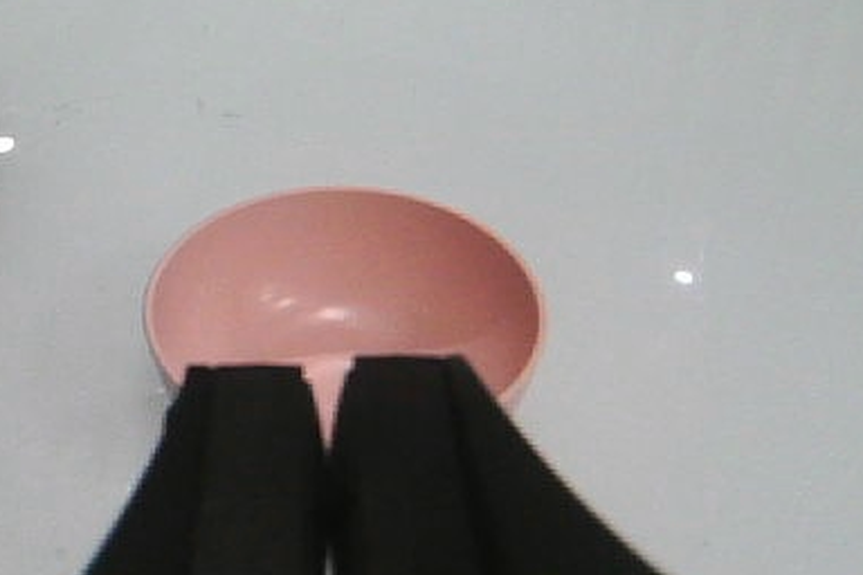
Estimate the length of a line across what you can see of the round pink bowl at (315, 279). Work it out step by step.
Physical size ≈ 13.5 cm
Edge pixels: (150, 335), (534, 278)
Size in pixels = √((534 - 150)² + (335 - 278)²) = 388 px
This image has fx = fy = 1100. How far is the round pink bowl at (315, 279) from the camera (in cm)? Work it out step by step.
Distance = focal length · physical size / size in pixels = 1100 · 13.5 / 388 = 38.3 cm
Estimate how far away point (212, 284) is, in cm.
39.4
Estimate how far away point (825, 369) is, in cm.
42.6
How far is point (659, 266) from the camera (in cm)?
48.1
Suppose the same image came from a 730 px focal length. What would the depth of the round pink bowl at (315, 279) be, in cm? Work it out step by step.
Distance = focal length · physical size / size in pixels = 730 · 13.5 / 388 = 25.4 cm
